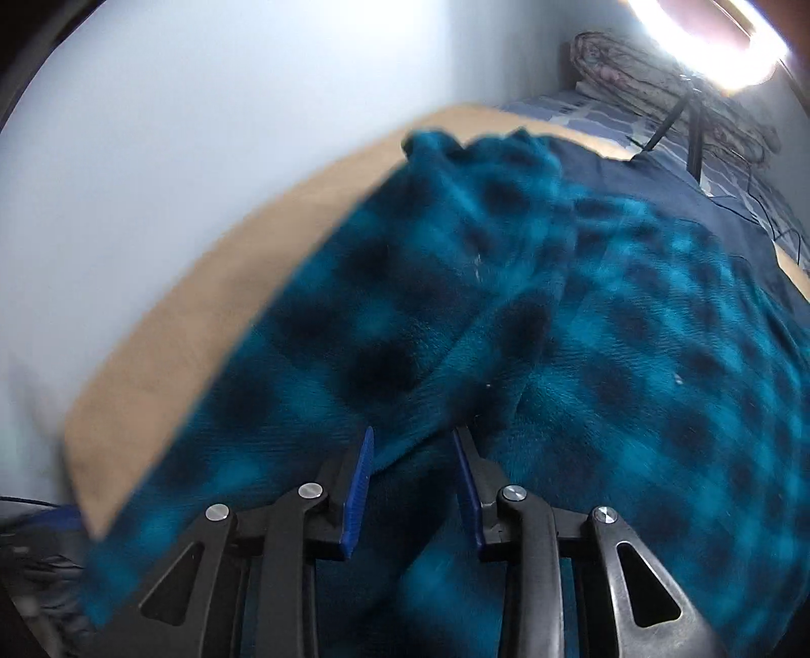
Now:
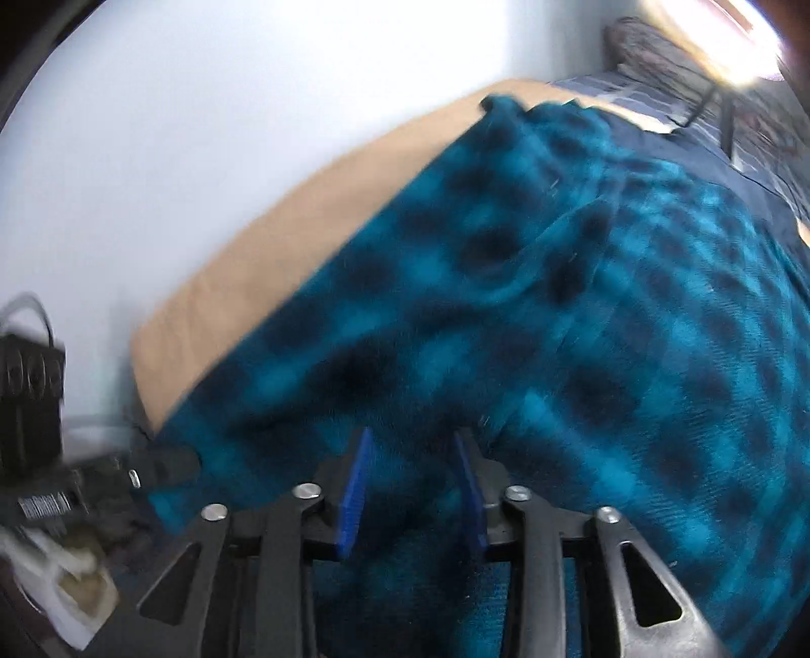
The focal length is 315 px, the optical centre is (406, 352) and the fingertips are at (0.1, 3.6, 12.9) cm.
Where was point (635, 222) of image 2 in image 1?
[587, 296]
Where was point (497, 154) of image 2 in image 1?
[408, 218]
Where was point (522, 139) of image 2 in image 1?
[443, 194]
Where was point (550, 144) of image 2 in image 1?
[482, 194]
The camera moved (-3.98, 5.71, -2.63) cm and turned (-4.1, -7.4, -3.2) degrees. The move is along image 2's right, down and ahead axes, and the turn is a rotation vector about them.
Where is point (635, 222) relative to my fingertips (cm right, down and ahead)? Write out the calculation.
Same point in image 1: (587, 296)
Lens distortion: too large to triangulate
Estimated depth ~ 16.6 cm
Right of the camera ~ 16.5 cm
Down from the camera ~ -9.4 cm
From the fingertips = (right, down, depth) - fingertips = (16.5, -9.4, 16.6) - (0.1, 3.6, 12.9) = (16.4, -13.0, 3.7) cm
Between the fingers? no
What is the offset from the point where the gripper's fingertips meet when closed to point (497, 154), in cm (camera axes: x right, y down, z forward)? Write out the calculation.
Same point in image 1: (408, 218)
Lens distortion: too large to triangulate
Estimated depth ~ 20.0 cm
Right of the camera ~ 7.0 cm
Down from the camera ~ -15.4 cm
From the fingertips = (right, down, depth) - fingertips = (7.0, -15.4, 20.0) - (0.1, 3.6, 12.9) = (6.9, -19.0, 7.1) cm
Between the fingers? no
